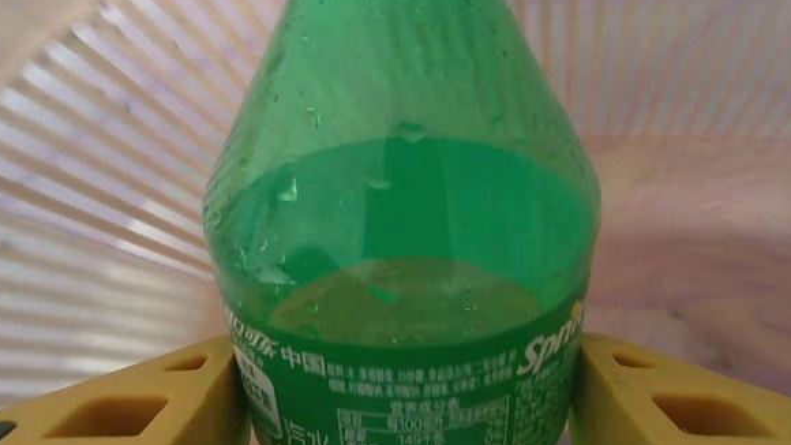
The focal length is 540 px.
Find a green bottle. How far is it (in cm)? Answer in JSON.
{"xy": [400, 214], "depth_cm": 6.4}
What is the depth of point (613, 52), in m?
0.112
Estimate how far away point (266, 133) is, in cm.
7.0
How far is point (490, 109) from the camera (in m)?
0.068
